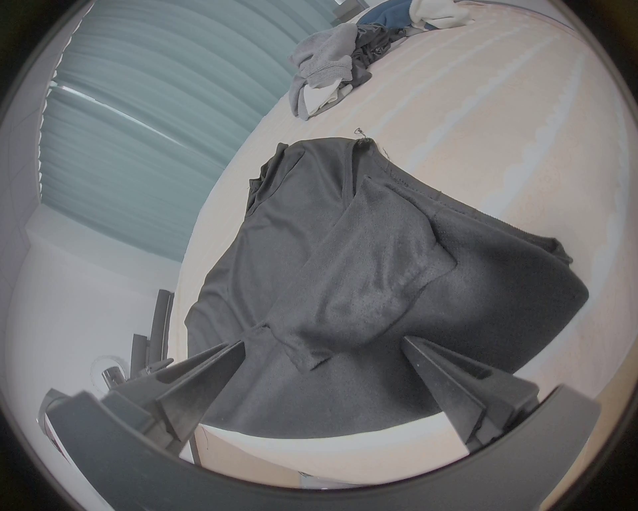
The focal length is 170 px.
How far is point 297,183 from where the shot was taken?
0.756 ft

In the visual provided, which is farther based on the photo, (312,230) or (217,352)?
(312,230)

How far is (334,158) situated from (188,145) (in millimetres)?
1690

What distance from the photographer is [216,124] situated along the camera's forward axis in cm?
106.7

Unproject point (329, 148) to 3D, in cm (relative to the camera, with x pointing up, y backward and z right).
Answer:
(13.9, -20.1, 1.4)

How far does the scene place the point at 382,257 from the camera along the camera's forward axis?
0.107 metres

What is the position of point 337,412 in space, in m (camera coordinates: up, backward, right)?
(-0.107, -0.093, 0.013)

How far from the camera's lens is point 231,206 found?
48.2 centimetres

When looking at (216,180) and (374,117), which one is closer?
(374,117)

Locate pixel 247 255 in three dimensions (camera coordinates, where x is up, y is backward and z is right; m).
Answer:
(0.001, -0.260, -0.114)

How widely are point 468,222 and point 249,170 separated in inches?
22.78

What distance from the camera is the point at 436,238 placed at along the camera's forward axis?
0.098 m

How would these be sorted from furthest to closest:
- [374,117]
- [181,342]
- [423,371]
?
[181,342]
[374,117]
[423,371]

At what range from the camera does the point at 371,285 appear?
0.352 ft

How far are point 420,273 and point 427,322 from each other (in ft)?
0.097

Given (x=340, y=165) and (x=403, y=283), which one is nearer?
(x=403, y=283)

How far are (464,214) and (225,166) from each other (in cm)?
180.4

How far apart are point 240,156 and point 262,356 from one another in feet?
3.235

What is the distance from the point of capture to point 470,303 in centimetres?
7.6

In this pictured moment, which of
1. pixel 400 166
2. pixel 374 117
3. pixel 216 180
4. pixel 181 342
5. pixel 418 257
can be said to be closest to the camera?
pixel 418 257

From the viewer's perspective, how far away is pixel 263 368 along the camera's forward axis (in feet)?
0.524

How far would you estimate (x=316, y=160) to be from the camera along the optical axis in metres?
0.212

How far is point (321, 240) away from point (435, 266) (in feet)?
0.334
